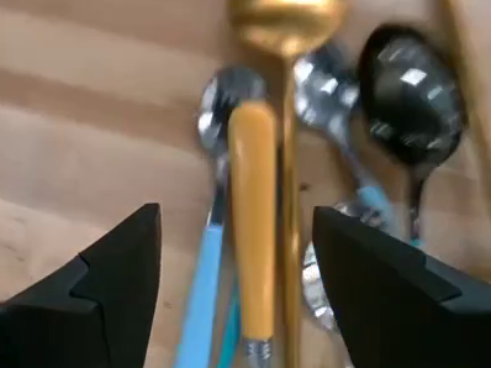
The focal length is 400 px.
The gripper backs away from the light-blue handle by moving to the right.
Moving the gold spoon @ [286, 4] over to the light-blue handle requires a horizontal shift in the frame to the left.
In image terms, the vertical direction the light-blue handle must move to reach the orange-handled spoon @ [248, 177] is up.
